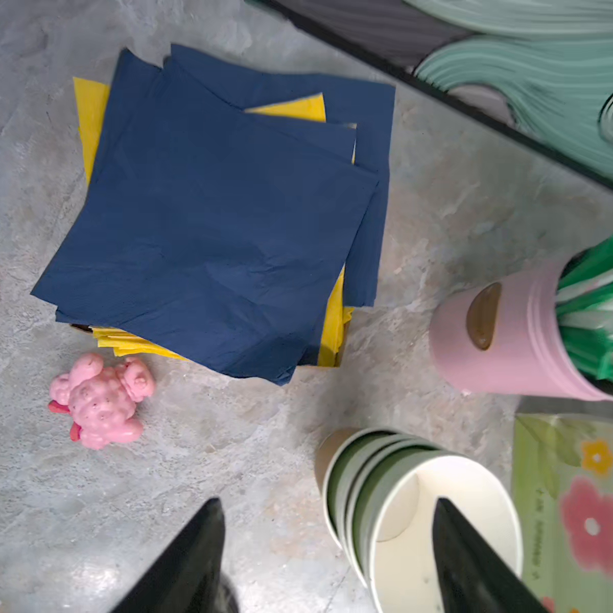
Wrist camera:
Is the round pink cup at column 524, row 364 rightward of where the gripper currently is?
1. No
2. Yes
2
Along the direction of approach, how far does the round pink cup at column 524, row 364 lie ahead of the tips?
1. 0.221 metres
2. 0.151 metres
2
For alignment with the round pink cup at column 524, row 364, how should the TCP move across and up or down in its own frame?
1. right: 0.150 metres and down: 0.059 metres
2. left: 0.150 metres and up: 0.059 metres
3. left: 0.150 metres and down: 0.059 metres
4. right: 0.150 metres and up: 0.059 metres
1
